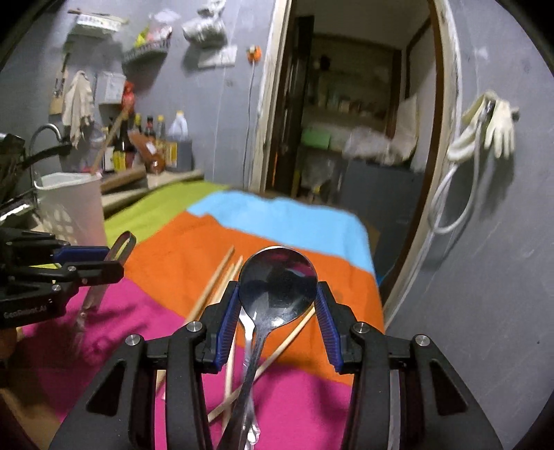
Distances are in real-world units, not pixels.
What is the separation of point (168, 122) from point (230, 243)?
0.795 m

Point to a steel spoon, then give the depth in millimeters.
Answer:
[277,277], 112 millimeters

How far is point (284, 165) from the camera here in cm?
149.3

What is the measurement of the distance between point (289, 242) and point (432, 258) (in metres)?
0.733

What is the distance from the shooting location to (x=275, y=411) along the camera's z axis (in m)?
0.112

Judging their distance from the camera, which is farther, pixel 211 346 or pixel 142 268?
pixel 142 268

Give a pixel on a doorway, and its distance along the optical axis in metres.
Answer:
(346, 104), 1.637 metres

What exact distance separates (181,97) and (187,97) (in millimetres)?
33

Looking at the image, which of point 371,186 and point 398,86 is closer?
point 371,186

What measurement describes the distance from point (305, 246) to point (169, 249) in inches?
8.18

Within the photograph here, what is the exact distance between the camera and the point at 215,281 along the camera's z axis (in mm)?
243

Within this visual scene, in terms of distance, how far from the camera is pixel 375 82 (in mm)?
1463

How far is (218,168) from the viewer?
2.666ft

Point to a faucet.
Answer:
(55,128)

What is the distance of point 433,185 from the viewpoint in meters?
0.646

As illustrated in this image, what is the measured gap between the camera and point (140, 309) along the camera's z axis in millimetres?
182

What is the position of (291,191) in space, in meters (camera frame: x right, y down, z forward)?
(0.141, -0.333, 1.772)

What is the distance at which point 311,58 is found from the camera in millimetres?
1519

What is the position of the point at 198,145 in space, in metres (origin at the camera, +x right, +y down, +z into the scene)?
(-0.318, -0.353, 0.793)

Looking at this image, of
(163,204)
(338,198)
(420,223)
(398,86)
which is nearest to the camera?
(163,204)
